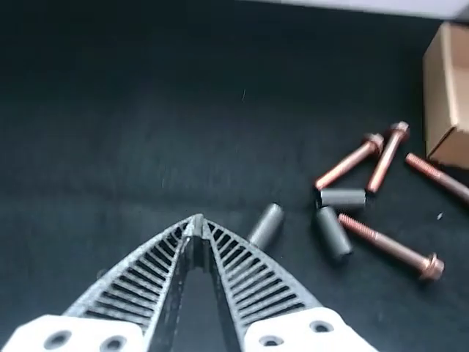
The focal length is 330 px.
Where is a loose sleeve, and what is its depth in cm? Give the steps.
Pixel: (265, 224)
Endpoints: (259, 220), (276, 232)
Size in the image = √((276 - 259)² + (232 - 220)²) = 21 px
Actual size ≈ 1.4 cm
Distance from the camera = focal length · actual size / size in the image = 330 · 1.4 / 21 = 22.0 cm
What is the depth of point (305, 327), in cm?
7.7
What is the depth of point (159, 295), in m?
0.091
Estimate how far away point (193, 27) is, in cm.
39.9
